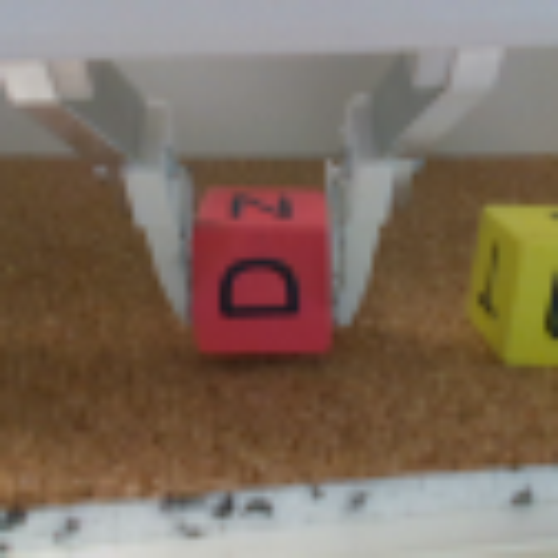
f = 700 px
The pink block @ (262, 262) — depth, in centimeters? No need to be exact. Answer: 17 centimeters
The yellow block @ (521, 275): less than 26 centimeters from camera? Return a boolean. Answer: true
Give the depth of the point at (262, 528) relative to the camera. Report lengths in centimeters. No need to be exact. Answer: 15 centimeters
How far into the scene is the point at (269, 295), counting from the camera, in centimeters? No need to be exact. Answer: 18 centimeters
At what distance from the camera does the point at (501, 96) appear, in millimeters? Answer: 437 millimeters
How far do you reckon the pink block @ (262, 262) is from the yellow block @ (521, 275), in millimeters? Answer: 66 millimeters
